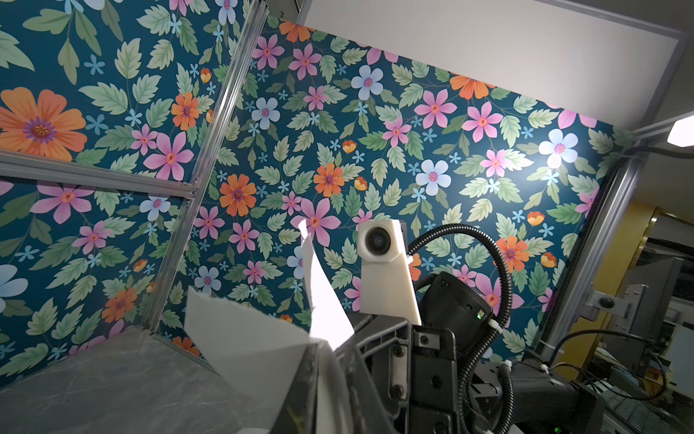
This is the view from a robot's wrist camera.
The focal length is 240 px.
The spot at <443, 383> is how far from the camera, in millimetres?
160 millimetres.

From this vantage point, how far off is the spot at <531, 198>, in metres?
0.633 metres.

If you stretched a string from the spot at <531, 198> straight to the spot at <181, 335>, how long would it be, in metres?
1.077 metres.

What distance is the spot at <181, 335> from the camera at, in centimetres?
76.3 centimetres.

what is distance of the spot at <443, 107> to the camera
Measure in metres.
0.655 metres.

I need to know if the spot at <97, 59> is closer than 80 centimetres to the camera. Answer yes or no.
Yes.

